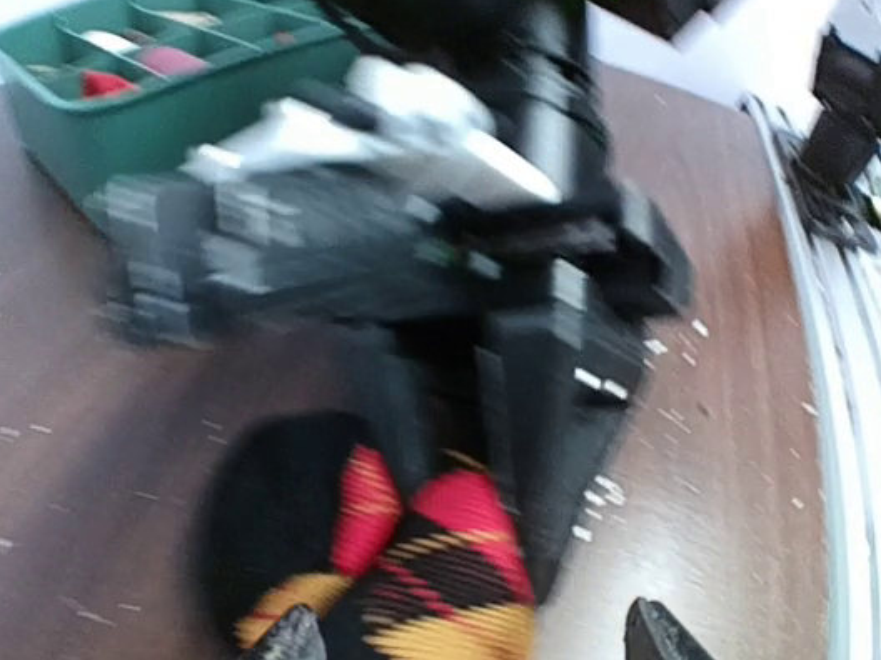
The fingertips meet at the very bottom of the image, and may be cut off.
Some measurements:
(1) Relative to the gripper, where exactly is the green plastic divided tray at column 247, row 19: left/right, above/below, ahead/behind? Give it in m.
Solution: left 0.156 metres, up 0.153 metres, forward 0.314 metres
